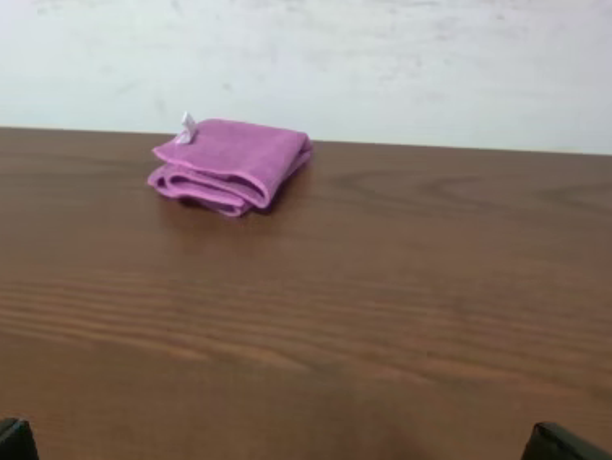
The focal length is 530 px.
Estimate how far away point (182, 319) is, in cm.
36.2
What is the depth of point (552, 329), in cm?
34.6
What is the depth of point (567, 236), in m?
0.438
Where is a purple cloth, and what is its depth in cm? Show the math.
Location: (226, 171)
Endpoints: (157, 156), (287, 177)
Apparent size = √((287 - 157)² + (177 - 156)²) = 132 px
Actual size ≈ 11.7 cm
Depth = focal length · actual size / apparent size = 530 · 11.7 / 132 = 47.0 cm
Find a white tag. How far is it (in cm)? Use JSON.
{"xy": [185, 137], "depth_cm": 50.1}
